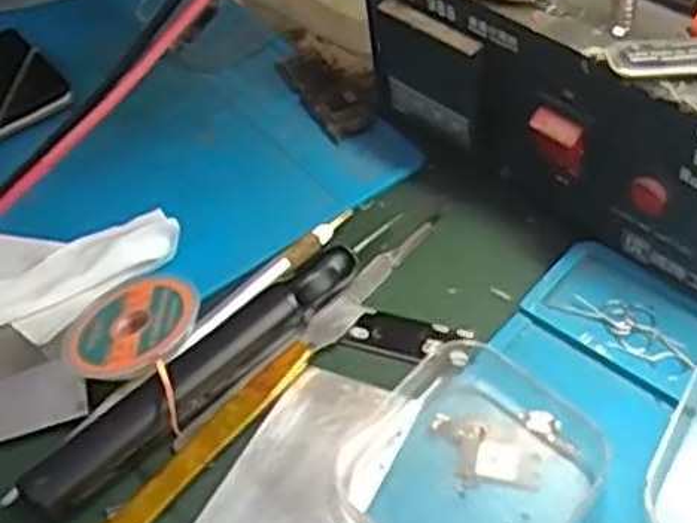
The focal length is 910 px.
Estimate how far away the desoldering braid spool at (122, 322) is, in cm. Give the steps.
Edges: (74, 369), (193, 286)
Physical span: about 4.8 cm
Span in the image = sqrt((193 - 74)^2 + (369 - 286)^2) = 145 px
Distance from the camera = focal length * physical span / span in the image = 910 * 4.8 / 145 = 30.1 cm
